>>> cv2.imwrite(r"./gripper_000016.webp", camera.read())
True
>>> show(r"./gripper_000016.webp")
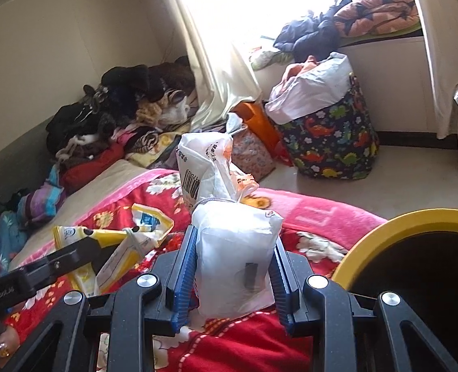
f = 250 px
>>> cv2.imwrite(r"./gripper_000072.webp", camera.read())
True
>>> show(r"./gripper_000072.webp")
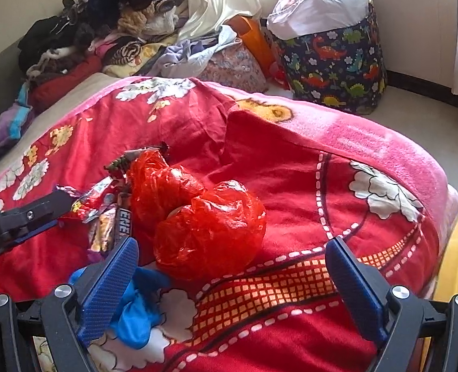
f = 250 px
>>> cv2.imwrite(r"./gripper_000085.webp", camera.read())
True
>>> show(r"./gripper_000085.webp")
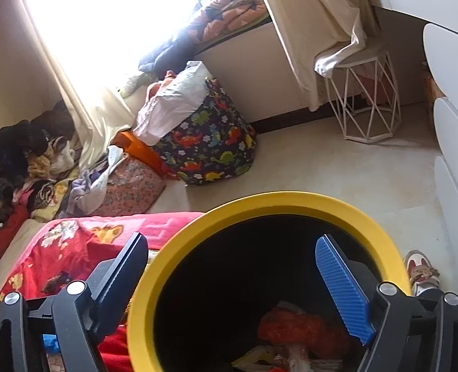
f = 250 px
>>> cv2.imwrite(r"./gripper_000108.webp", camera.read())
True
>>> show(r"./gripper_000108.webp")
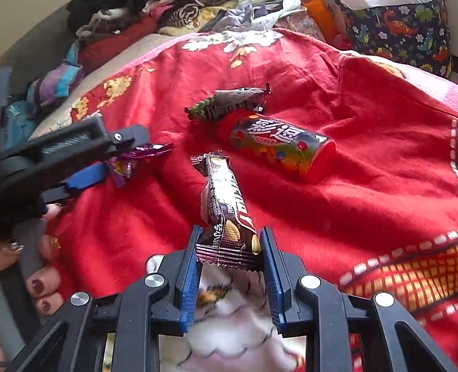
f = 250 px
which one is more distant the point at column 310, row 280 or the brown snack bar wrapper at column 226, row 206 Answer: brown snack bar wrapper at column 226, row 206
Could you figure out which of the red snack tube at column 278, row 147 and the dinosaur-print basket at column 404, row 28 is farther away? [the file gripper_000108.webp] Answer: dinosaur-print basket
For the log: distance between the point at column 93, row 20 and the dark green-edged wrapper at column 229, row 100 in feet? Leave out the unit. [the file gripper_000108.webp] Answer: 5.2
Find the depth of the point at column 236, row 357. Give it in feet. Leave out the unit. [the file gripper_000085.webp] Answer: 1.2
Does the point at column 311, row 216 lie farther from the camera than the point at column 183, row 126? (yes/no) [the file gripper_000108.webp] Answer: No.
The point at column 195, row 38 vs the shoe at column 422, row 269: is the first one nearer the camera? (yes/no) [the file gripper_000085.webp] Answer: No.
